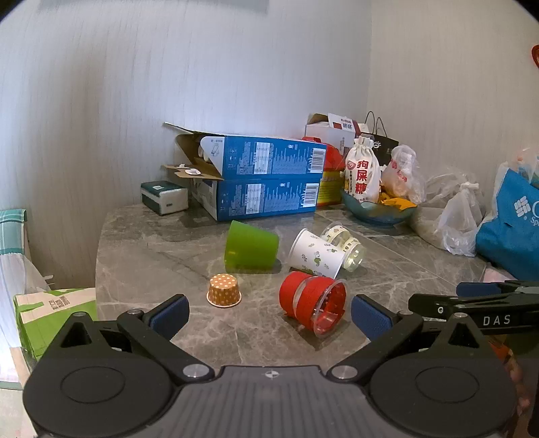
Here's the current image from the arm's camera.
To pick up the orange dotted baking cup at column 223, row 290, how wide is it across in metres? Answer in JSON. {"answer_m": 0.041}
Which sits in front relative to the camera, the orange dotted baking cup at column 223, row 290 or the green cup at column 251, row 249? Answer in JSON. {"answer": "orange dotted baking cup"}
What is the true 3D distance from the tissue pack at column 164, row 197 to the grey marble table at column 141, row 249 in metres? Answer in JSON. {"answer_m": 0.191}
Estimate how far from the lens the tissue pack is. (in metres) Answer in JSON. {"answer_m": 0.574}
How much distance separates the camera from the white leaf-print paper cup at column 316, row 254 in metres? Answer in JSON. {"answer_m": 0.374}
